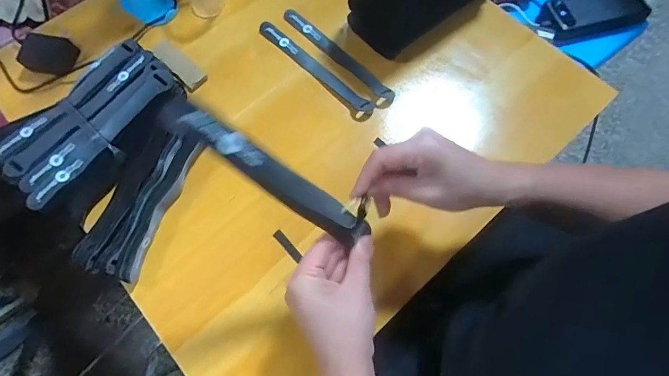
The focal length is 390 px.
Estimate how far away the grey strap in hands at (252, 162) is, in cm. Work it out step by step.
Opposite edges: (164, 105), (362, 234)
Physical size ≈ 17.2 cm
Size in the image = sqrt((362 - 164)^2 + (234 - 105)^2) = 236 px
Depth = focal length * physical size / size in the image = 390 * 17.2 / 236 = 28.4 cm
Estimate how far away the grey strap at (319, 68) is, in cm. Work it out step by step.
Opposite edges: (260, 26), (371, 113)
Physical size ≈ 18.3 cm
Size in the image = sqrt((371 - 260)^2 + (113 - 26)^2) = 141 px
Depth = focal length * physical size / size in the image = 390 * 18.3 / 141 = 50.6 cm
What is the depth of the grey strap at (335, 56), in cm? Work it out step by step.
Opposite edges: (285, 11), (393, 99)
Physical size ≈ 18.1 cm
Size in the image = sqrt((393 - 285)^2 + (99 - 11)^2) = 139 px
Depth = focal length * physical size / size in the image = 390 * 18.1 / 139 = 50.8 cm
